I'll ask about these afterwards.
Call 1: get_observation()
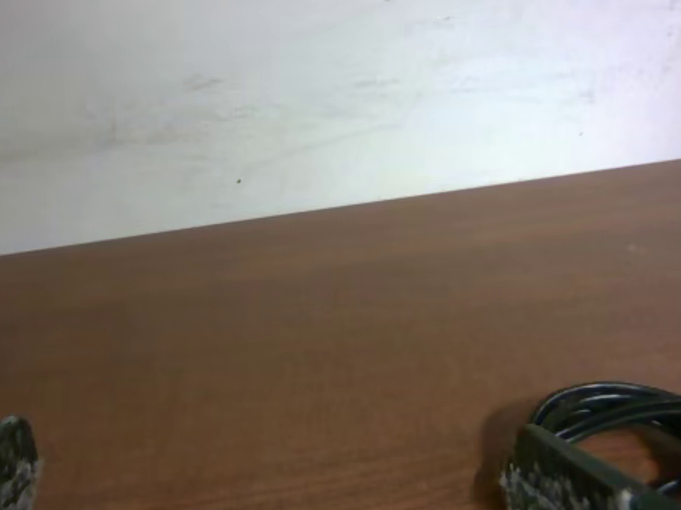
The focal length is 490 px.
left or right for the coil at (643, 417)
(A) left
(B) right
(B)
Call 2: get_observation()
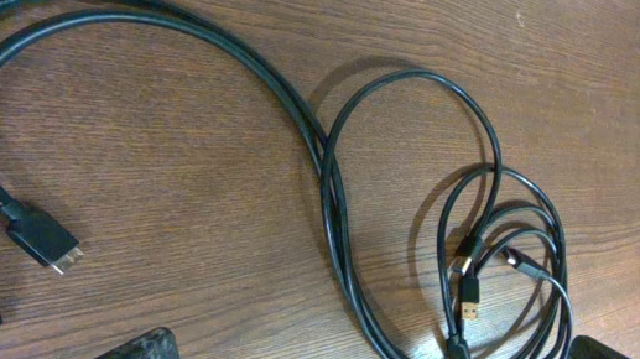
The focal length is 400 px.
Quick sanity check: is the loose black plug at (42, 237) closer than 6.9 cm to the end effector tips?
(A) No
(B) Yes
(A)
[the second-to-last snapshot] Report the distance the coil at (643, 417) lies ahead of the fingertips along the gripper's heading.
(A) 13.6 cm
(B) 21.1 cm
(A)
